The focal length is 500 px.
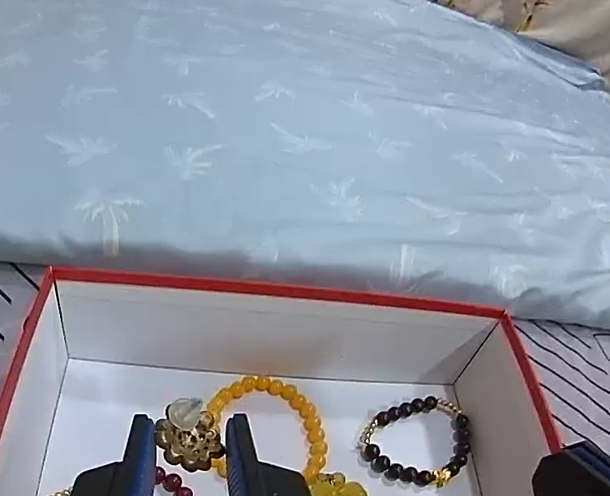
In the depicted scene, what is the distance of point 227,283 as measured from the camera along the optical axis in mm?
215

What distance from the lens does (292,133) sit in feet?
1.295

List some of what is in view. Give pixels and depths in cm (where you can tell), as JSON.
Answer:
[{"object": "red-edged white box", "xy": [58, 332], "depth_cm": 20.9}, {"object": "yellow bead bracelet", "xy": [302, 413]}, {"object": "dark purple bead bracelet", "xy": [411, 421]}, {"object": "light blue quilt", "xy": [229, 121], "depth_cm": 38.8}]

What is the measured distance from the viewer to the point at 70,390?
21.7 cm

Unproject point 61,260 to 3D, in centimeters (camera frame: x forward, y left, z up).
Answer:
(25.3, 13.4, -0.5)

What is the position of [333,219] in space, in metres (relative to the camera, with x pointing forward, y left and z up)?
(0.318, -0.019, 0.018)

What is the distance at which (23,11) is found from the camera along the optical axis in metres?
0.540

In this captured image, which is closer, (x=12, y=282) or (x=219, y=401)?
(x=219, y=401)

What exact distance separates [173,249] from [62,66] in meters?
0.276

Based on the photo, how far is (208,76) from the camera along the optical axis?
448 millimetres

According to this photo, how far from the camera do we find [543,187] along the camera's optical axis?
0.463 meters

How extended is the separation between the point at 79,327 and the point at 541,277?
30.3cm

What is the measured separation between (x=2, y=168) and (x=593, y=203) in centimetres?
55.4

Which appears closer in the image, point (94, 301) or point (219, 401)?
point (94, 301)

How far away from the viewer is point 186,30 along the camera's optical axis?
0.555 meters

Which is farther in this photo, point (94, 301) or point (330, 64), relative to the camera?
point (330, 64)

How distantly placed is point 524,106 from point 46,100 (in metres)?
0.626

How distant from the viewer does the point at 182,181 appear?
0.311 metres
